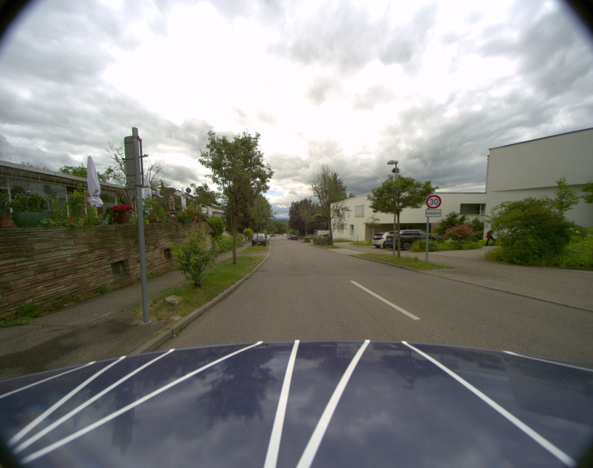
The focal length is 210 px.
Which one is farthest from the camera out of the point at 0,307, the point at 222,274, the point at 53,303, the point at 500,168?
the point at 500,168

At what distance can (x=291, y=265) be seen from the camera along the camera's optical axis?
11.0 meters

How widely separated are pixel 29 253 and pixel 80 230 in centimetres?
138

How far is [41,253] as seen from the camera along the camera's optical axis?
4.30m

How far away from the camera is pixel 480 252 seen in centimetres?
1372

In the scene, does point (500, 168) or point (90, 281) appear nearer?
point (90, 281)

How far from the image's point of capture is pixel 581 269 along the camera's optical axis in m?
8.18

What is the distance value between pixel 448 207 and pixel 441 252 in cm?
2212

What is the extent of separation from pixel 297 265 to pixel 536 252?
33.6ft

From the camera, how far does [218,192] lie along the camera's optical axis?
9872 mm

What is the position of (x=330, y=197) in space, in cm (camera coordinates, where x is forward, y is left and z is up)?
(2128, -341, 400)

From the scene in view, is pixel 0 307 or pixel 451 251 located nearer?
pixel 0 307

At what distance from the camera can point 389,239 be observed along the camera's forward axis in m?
17.4

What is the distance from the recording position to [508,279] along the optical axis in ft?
22.6

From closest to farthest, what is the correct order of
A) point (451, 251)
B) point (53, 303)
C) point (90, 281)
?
point (53, 303), point (90, 281), point (451, 251)

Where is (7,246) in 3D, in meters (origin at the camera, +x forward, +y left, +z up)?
(3.75, 5.22, -0.19)

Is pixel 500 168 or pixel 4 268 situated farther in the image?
pixel 500 168

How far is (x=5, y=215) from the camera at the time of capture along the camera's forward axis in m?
4.04

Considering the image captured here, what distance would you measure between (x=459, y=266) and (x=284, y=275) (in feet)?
27.2

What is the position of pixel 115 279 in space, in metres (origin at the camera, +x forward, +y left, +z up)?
(6.53, 5.72, -1.37)

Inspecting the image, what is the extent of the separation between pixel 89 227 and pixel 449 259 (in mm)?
15678

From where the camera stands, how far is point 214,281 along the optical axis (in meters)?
6.50

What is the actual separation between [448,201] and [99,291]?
39460mm
